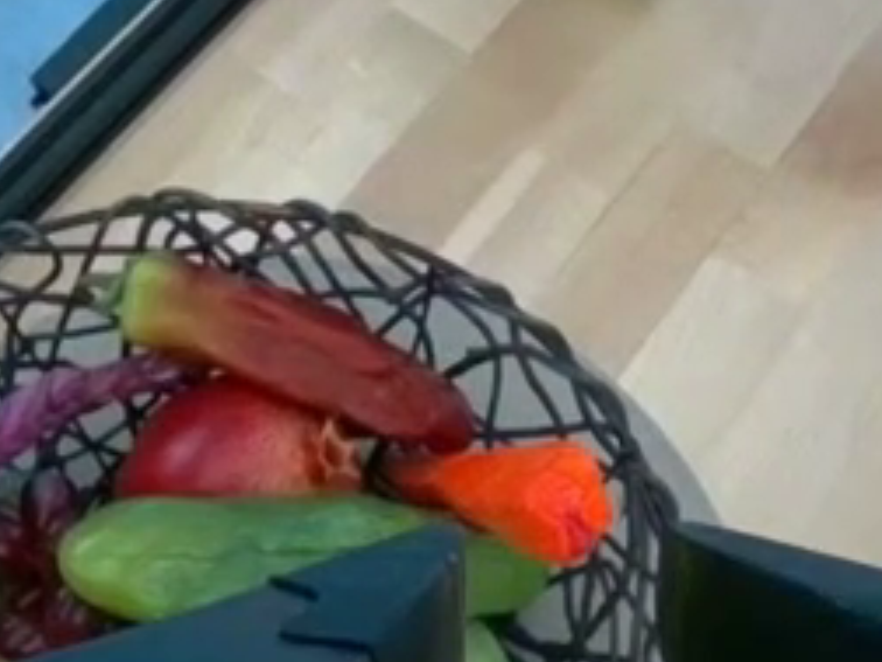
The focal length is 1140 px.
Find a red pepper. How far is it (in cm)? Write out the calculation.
Pixel: (288, 341)
Edge pixels: (126, 283), (469, 415)
Span in pixels = √((469 − 126)² + (415 − 283)²) = 368 px
Actual span ≈ 11.9 cm
Depth = focal length × actual span ÷ span in pixels = 1140 × 11.9 ÷ 368 = 36.9 cm
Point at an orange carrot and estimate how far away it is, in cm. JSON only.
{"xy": [516, 499], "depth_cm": 33.2}
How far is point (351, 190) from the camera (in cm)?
49.4
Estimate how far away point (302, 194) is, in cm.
49.2
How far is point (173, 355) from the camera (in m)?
0.367
